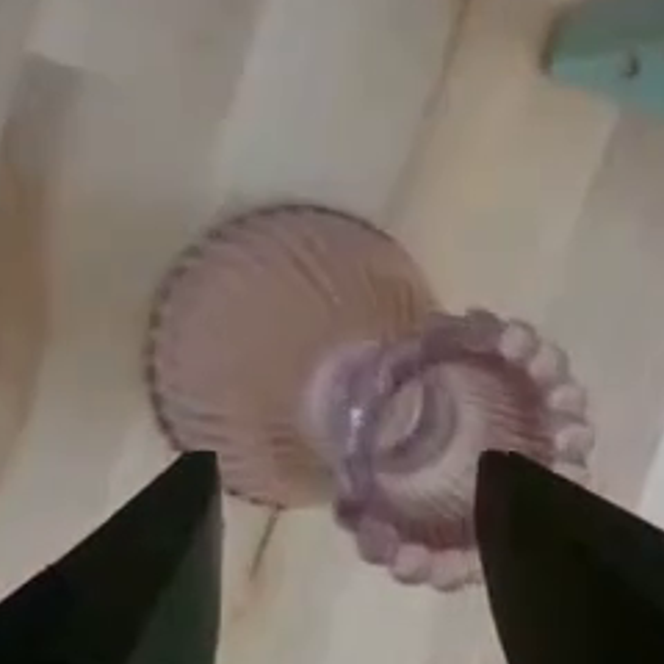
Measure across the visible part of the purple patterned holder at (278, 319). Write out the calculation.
Real size ~ 5.9 cm
Edges: (290, 505), (428, 291)
Size in the image = sqrt((428 - 290)**2 + (505 - 291)**2) = 255 px
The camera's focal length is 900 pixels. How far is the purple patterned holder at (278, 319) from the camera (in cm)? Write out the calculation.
Distance = focal length * real size / size in the image = 900 * 5.9 / 255 = 20.8 cm
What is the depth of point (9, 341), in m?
0.19
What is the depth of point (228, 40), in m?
0.19
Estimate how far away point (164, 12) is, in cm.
18.7
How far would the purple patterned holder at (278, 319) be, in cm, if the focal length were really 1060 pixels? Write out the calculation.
Distance = focal length * real size / size in the image = 1060 * 5.9 / 255 = 24.5 cm
